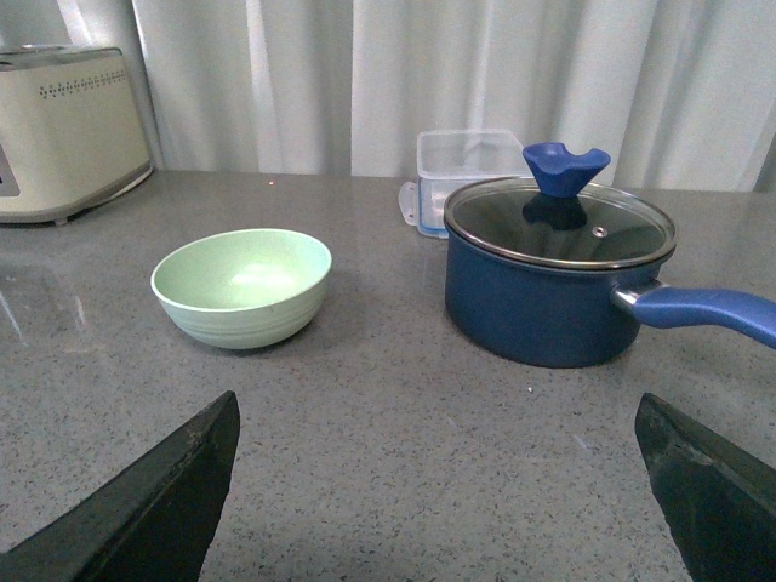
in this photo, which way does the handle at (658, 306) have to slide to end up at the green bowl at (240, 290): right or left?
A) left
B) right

A

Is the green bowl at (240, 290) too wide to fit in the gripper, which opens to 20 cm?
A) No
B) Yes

A

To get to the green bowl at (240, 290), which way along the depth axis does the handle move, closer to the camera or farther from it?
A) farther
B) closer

A

